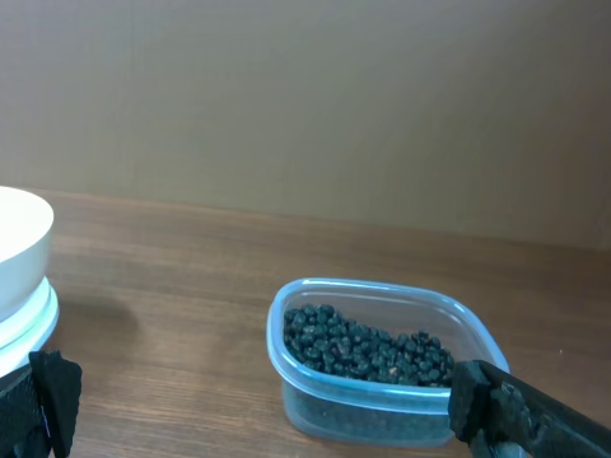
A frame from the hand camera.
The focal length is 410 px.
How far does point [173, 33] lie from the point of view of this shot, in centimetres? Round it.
51 centimetres
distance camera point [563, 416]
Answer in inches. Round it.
3 inches
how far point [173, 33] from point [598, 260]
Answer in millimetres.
680 millimetres
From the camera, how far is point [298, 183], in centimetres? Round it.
61 centimetres
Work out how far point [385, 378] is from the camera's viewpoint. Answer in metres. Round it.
0.28 metres
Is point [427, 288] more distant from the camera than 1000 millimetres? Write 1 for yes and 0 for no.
0
